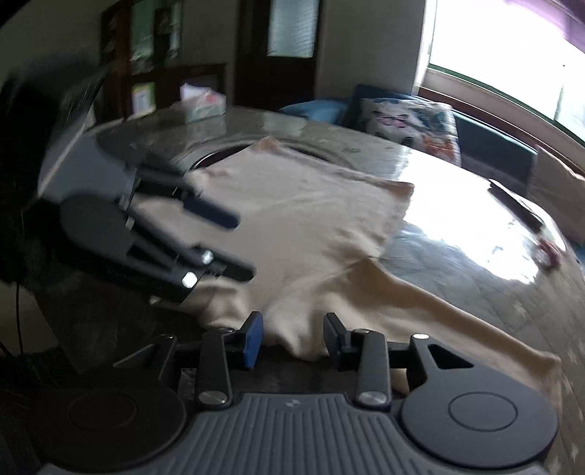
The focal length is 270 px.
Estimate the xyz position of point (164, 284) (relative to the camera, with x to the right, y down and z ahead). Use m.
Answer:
(-0.068, 0.017, 0.133)

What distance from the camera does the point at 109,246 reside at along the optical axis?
118 mm

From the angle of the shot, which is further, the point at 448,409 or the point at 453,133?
the point at 453,133

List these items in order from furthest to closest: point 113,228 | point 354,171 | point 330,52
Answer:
point 330,52 > point 354,171 > point 113,228

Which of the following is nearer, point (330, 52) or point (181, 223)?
point (181, 223)

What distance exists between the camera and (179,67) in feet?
6.08

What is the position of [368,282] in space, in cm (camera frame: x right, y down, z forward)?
(6.4, 2.5, 22.0)

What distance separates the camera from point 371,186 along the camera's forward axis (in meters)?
0.37

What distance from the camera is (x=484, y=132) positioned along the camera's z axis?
133.5 cm

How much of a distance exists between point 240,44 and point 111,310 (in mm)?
2681

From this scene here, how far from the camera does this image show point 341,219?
0.30 metres

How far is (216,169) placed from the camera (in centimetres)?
37.8

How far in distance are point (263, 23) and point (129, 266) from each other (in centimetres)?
285.5

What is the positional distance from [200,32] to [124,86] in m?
0.94

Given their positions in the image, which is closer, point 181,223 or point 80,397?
point 80,397

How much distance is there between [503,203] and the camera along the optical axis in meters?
0.43

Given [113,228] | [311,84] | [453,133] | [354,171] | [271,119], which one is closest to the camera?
[113,228]

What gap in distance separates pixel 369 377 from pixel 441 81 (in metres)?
2.67

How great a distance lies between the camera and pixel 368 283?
220 mm

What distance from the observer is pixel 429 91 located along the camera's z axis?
1689mm

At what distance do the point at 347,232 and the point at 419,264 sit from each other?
0.08 meters

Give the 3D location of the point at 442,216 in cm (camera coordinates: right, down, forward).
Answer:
(21.3, -5.2, 34.1)

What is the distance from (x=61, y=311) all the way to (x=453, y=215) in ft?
1.62
